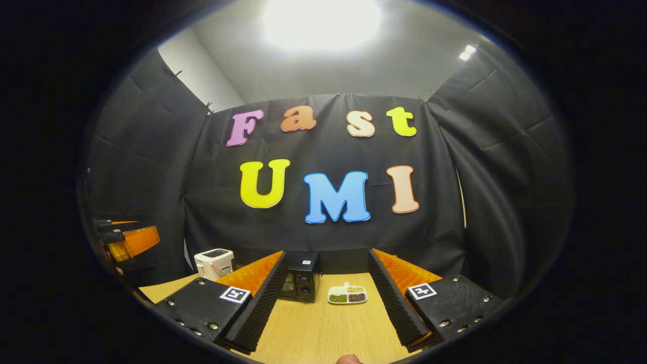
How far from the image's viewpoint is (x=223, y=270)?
53.2cm

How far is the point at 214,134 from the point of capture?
103.6 cm

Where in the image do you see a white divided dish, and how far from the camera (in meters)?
(347, 295), 0.506 meters

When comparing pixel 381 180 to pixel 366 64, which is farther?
pixel 366 64

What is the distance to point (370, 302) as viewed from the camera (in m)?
0.45

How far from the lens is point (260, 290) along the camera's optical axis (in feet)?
0.24

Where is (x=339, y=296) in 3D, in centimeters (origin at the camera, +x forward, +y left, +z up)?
(50.8, -6.0, -50.3)

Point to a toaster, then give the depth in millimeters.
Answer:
(214, 263), 514 millimeters

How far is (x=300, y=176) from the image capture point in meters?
0.90

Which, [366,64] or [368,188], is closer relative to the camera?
[368,188]

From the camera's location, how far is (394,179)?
860 mm

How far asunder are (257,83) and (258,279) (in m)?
2.97

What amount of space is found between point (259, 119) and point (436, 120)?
52.28 inches

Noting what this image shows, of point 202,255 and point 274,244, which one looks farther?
point 274,244

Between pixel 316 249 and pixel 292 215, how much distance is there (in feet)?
0.80

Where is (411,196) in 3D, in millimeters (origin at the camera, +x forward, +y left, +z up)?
(826, -488, -70)

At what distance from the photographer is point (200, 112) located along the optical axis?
1.06 meters

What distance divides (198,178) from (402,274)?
4.259 feet

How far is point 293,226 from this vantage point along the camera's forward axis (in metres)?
0.84
